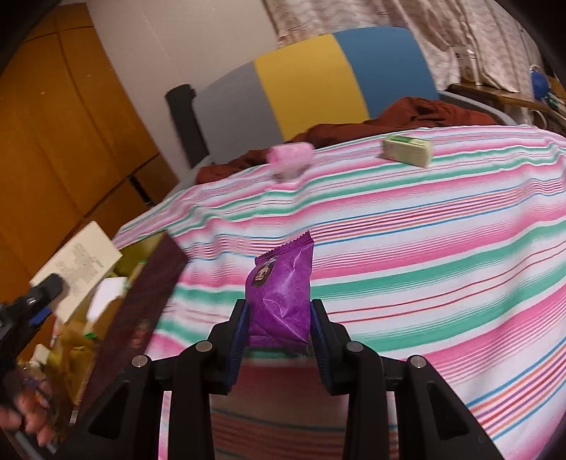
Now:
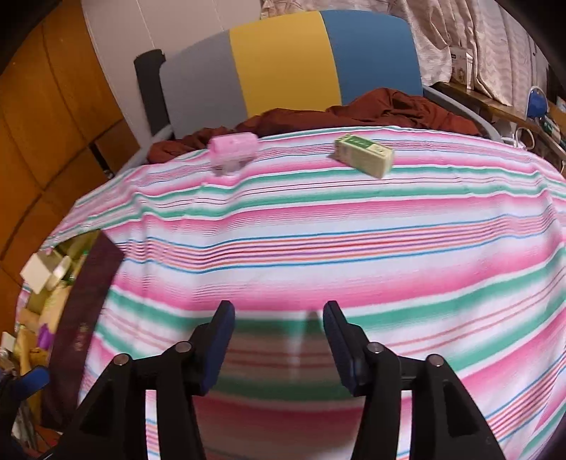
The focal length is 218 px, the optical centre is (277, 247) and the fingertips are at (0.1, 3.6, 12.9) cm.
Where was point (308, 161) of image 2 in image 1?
[360, 162]
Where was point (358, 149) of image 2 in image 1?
[403, 144]
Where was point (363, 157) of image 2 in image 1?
[408, 151]
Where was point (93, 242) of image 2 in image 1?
[151, 251]
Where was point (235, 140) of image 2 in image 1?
[294, 148]
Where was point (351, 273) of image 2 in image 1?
[422, 235]
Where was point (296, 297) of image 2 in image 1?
[379, 259]
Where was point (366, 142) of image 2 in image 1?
[407, 138]
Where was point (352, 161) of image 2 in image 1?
[398, 156]
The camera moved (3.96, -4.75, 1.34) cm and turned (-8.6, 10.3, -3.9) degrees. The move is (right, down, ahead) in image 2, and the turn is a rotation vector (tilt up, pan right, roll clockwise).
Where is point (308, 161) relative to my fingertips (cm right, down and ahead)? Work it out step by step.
Match in image 1: (360, 162)
Lens distortion: too large to triangulate
Estimated depth ~ 27.2 cm
Right of the camera ~ 4.1 cm
Down from the camera ~ -11.4 cm
From the fingertips = (right, down, depth) - fingertips = (4.1, -11.4, 27.2) - (0.1, 3.6, 12.9) = (4.0, -15.0, 14.3) cm
Is that point where the fingertips would close? no
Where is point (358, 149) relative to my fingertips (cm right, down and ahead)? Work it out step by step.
Match in image 1: (403, 144)
Lens distortion: too large to triangulate
Estimated depth ~ 22.3 cm
Right of the camera ~ 9.5 cm
Down from the camera ~ -11.4 cm
From the fingertips = (right, down, depth) - fingertips = (9.5, -11.4, 22.3) - (0.1, 3.6, 12.9) = (9.4, -15.0, 9.4) cm
Is that point where the fingertips would close? no
